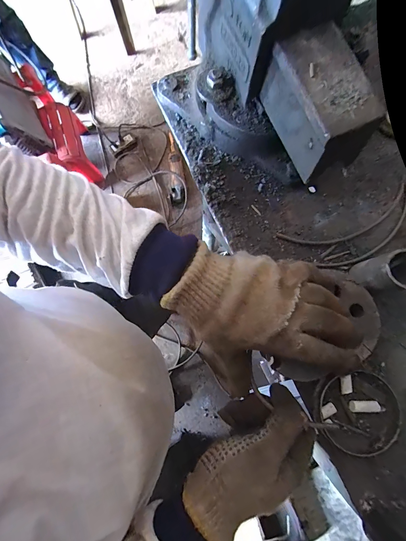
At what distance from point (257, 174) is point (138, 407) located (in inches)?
12.26

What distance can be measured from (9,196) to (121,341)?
0.167 m

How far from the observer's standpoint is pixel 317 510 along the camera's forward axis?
30.66 inches

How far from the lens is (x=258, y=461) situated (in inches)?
9.32

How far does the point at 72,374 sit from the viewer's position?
0.220 m

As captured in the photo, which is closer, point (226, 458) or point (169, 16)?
point (226, 458)

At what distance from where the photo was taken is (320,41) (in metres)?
0.260

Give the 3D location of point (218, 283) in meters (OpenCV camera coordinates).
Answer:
(0.013, 0.012, 0.243)

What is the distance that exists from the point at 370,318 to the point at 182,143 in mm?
319

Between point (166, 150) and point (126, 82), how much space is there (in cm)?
47.5

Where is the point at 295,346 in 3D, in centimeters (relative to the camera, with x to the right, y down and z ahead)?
(7.8, 6.4, 23.7)

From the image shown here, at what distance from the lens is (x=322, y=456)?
79.5cm

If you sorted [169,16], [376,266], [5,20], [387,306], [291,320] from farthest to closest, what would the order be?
1. [169,16]
2. [5,20]
3. [387,306]
4. [376,266]
5. [291,320]

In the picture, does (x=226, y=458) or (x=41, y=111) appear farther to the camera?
(x=41, y=111)

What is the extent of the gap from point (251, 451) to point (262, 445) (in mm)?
10

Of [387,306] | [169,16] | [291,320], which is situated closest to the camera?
[291,320]

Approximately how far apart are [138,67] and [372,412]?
1723 mm

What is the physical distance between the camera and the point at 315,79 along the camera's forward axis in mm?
254

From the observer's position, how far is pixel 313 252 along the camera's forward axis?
14.29 inches

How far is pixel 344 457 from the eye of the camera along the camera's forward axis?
329 mm

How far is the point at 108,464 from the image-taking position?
0.218m

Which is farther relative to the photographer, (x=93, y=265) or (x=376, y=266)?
(x=376, y=266)

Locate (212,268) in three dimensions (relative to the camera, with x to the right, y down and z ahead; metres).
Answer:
(0.008, -0.002, 0.249)
